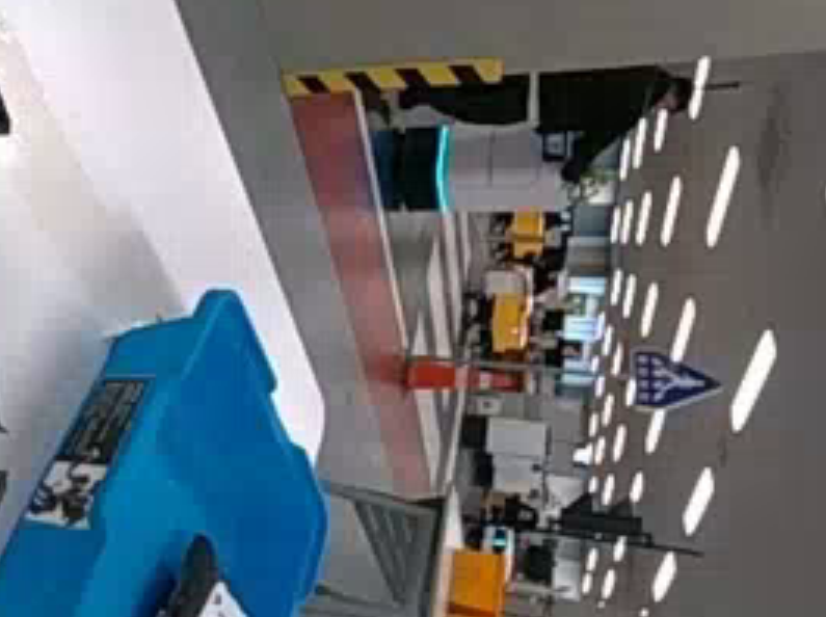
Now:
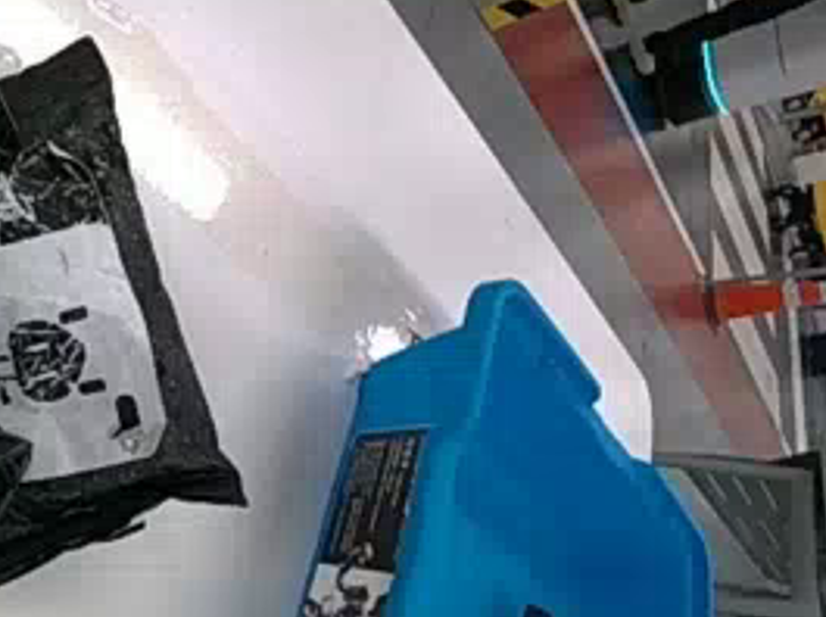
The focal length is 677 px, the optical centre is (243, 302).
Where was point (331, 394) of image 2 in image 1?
[91, 347]
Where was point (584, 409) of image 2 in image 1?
[262, 394]
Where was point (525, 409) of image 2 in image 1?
[224, 387]
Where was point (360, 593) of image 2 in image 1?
[83, 479]
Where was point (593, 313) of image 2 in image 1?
[296, 342]
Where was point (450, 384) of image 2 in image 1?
[175, 349]
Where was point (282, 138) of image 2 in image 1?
[97, 149]
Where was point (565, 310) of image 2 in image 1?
[276, 333]
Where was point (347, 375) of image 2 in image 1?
[105, 335]
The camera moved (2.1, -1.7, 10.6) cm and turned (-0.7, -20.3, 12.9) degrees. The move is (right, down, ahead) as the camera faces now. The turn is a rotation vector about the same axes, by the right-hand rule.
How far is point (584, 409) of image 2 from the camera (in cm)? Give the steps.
In image 1: (262, 394)
Lens distortion: small
Without the rotation = (262, 394) rotated by (0.7, 20.3, -12.9) degrees = (535, 357)
Shift in y = 357 - 409 = -52 px
Pixels from centre = 357 - 302 = 55 px
Depth = (focal length * move down - pixels from centre * move ahead) / shift = (677 * (-1.7) - 55 * 10.6) / (-52) = (-1150.9 - 583) / (-52) = -1733.9 / (-52) = 33.3 cm
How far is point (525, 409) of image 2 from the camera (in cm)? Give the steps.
In image 1: (224, 387)
Lens distortion: small
Without the rotation = (224, 387) rotated by (0.7, 20.3, -12.9) degrees = (490, 357)
Shift in y = 357 - 409 = -52 px
Pixels from centre = 357 - 302 = 55 px
Depth = (focal length * move down - pixels from centre * move ahead) / shift = (677 * (-1.7) - 55 * 10.6) / (-52) = (-1150.9 - 583) / (-52) = -1733.9 / (-52) = 33.3 cm
